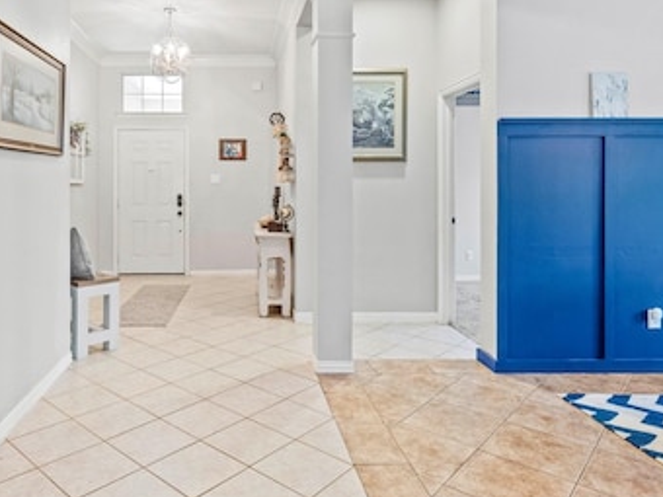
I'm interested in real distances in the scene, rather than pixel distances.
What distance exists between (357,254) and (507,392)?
1604mm

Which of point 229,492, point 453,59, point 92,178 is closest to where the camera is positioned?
point 229,492

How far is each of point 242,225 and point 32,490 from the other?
4.75 meters

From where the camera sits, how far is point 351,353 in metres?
3.30

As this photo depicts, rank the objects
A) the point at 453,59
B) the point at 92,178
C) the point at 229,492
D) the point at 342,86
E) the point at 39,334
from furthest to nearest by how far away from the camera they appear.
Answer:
1. the point at 92,178
2. the point at 453,59
3. the point at 342,86
4. the point at 39,334
5. the point at 229,492

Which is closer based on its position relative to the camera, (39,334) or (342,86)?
(39,334)

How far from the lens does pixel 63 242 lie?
9.34 feet

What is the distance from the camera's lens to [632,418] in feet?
9.42

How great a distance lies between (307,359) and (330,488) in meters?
1.40

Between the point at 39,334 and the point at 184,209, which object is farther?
the point at 184,209

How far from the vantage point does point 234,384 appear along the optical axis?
288 centimetres

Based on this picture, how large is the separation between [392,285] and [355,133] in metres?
1.30

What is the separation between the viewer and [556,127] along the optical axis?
3276mm

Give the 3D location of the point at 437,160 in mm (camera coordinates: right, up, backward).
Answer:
(822, 745, -4281)

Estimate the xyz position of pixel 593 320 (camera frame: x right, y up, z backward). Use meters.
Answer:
(1.53, -0.41, -3.46)

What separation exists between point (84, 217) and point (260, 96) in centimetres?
263

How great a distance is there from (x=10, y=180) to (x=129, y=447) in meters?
1.32

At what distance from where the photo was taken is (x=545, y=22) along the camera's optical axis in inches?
127

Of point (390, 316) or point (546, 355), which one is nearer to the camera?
point (546, 355)

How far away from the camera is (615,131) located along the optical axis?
131 inches

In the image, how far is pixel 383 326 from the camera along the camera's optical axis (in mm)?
4283

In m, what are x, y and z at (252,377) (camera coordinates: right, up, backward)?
(-0.50, -0.75, -3.02)

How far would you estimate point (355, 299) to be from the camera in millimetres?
4352
